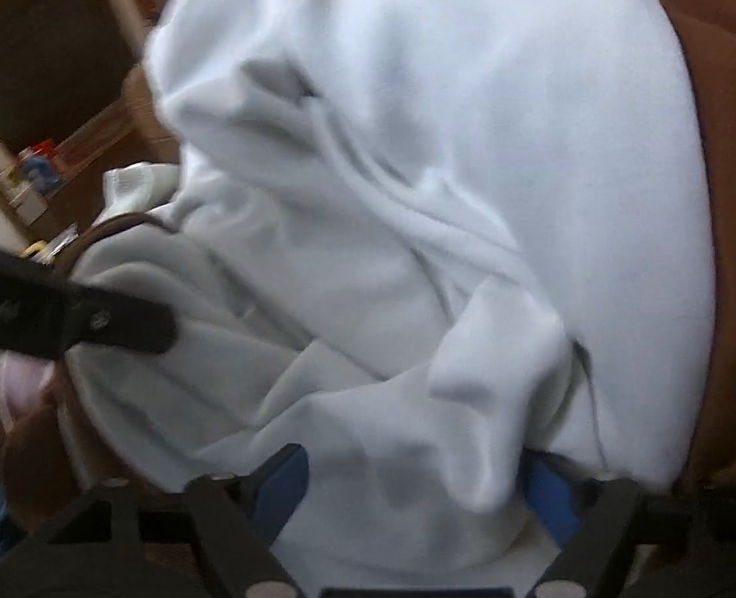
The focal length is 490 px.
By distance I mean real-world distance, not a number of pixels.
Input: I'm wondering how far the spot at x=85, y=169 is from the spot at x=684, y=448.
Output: Just about 2084 millimeters.
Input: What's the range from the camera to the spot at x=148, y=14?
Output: Its depth is about 1861 millimeters.
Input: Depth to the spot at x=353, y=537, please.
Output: Around 128 millimeters.
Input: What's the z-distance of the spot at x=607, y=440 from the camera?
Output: About 98 millimeters from the camera.
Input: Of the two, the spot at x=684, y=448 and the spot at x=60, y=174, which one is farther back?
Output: The spot at x=60, y=174, I'd say.
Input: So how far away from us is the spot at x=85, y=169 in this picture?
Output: Roughly 1696 millimeters from the viewpoint.
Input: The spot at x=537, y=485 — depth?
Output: The camera is 105 millimeters from the spot at x=537, y=485.
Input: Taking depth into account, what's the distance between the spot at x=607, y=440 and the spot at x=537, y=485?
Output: ~20 millimeters
